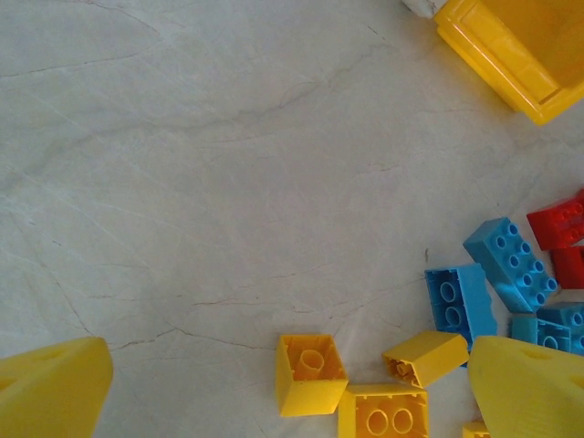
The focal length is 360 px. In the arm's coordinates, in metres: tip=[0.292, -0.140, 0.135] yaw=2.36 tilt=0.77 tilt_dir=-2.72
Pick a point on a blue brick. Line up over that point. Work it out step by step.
Blue brick: at (517, 276)
Where the gripper would land: (220, 333)
Gap right in the image: about 0.201 m
Gap up in the image: about 0.033 m
Image right, in the arm's axes = (cos(yaw), sin(yaw)) = (cos(2.36), sin(2.36)) = (-0.710, 0.704)
Image up, in the arm's axes = (-sin(yaw), cos(yaw)) = (-0.704, -0.710)
Move = gap right * image right + gap up * image up = 0.201 * (-0.710, 0.704) + 0.033 * (-0.704, -0.710) = (-0.166, 0.118) m
New position = tip + move = (0.292, -0.140) + (-0.166, 0.118) = (0.126, -0.022) m
Distance to move = sqrt((-0.166)^2 + 0.118^2) = 0.204 m
Lined up before the move (within 0.02 m)? 0.204 >= 0.02, so no
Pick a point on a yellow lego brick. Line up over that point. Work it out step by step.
Yellow lego brick: at (431, 355)
Where the gripper would land: (220, 333)
Gap right in the image: about 0.115 m
Gap up in the image: about -0.014 m
Image right, in the arm's axes = (cos(yaw), sin(yaw)) = (cos(2.36), sin(2.36)) = (-0.710, 0.704)
Image up, in the arm's axes = (-sin(yaw), cos(yaw)) = (-0.704, -0.710)
Move = gap right * image right + gap up * image up = 0.115 * (-0.710, 0.704) + (-0.014) * (-0.704, -0.710) = (-0.072, 0.091) m
New position = tip + move = (0.292, -0.140) + (-0.072, 0.091) = (0.220, -0.049) m
Distance to move = sqrt((-0.072)^2 + 0.091^2) = 0.116 m
Lined up before the move (within 0.02 m)? 0.116 >= 0.02, so no
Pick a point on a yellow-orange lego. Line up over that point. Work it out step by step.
Yellow-orange lego: at (386, 411)
Where the gripper would land: (220, 333)
Gap right in the image: about 0.091 m
Gap up in the image: about -0.043 m
Image right, in the arm's axes = (cos(yaw), sin(yaw)) = (cos(2.36), sin(2.36)) = (-0.710, 0.704)
Image up, in the arm's axes = (-sin(yaw), cos(yaw)) = (-0.704, -0.710)
Move = gap right * image right + gap up * image up = 0.091 * (-0.710, 0.704) + (-0.043) * (-0.704, -0.710) = (-0.034, 0.095) m
New position = tip + move = (0.292, -0.140) + (-0.034, 0.095) = (0.258, -0.045) m
Distance to move = sqrt((-0.034)^2 + 0.095^2) = 0.101 m
Lined up before the move (within 0.02 m)? 0.101 >= 0.02, so no
